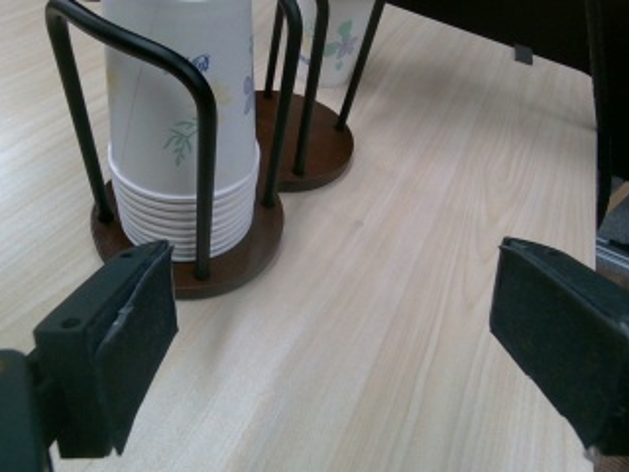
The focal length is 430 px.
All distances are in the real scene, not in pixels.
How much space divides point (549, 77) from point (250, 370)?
0.469m

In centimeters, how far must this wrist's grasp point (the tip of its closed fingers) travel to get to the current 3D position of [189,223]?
10.3

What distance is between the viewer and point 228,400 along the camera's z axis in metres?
0.188

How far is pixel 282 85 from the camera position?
0.199 m

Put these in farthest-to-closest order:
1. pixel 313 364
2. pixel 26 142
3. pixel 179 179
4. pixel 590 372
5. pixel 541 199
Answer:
pixel 541 199
pixel 26 142
pixel 313 364
pixel 179 179
pixel 590 372

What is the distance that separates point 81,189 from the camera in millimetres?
252

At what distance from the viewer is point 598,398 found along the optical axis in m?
0.069

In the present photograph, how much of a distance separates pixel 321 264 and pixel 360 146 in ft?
0.408

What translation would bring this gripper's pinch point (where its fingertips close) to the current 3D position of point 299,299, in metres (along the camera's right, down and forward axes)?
(-0.012, 0.027, 0.116)

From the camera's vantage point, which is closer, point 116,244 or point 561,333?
point 561,333

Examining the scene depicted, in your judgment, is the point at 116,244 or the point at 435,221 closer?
the point at 116,244

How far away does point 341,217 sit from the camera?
0.277 meters

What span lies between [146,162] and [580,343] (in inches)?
6.28

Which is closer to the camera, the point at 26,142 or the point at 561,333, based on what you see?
the point at 561,333

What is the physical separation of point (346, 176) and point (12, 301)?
0.701ft

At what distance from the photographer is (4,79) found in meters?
0.307

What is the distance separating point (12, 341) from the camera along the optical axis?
0.610ft

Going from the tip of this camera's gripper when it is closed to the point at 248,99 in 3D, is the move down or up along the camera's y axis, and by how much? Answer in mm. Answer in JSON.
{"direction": "up", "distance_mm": 65}

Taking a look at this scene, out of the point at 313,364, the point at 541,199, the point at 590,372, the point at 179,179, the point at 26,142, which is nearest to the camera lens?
the point at 590,372

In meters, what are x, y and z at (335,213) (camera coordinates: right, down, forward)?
(0.013, -0.015, 0.279)

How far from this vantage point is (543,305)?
81mm

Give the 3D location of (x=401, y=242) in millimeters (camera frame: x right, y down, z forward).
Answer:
(55, 4, 272)

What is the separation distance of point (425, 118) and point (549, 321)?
0.324 metres

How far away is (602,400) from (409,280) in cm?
18.6

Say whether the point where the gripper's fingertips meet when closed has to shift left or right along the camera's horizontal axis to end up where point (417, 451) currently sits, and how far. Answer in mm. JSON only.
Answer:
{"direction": "right", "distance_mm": 41}

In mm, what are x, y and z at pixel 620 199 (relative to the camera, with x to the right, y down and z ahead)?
(1008, -120, 1452)

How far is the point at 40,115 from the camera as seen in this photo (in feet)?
0.946
